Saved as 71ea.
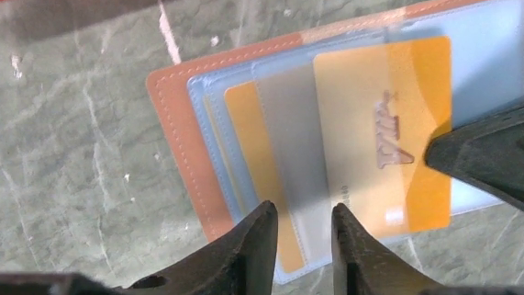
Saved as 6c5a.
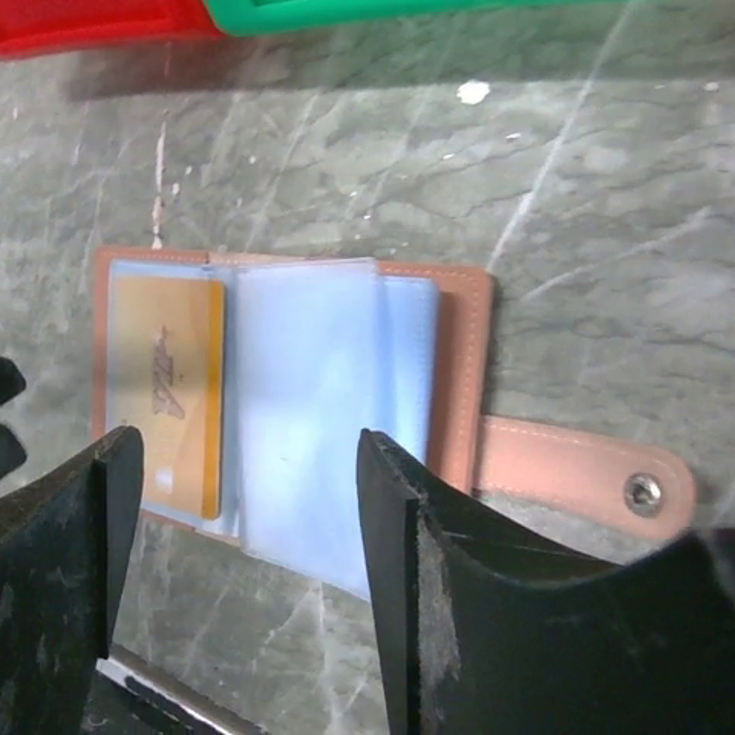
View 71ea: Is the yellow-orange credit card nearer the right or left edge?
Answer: right
